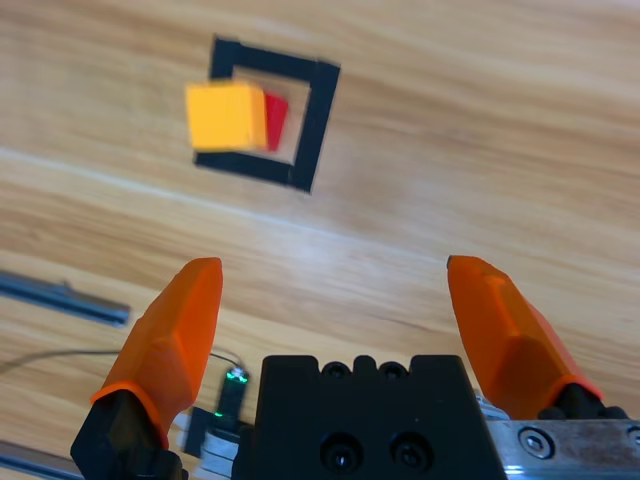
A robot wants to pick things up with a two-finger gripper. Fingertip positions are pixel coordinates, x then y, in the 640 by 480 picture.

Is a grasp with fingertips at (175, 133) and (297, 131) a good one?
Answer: Yes

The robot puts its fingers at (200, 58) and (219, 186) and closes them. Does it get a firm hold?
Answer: Yes

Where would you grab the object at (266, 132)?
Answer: [[238, 75], [243, 166]]

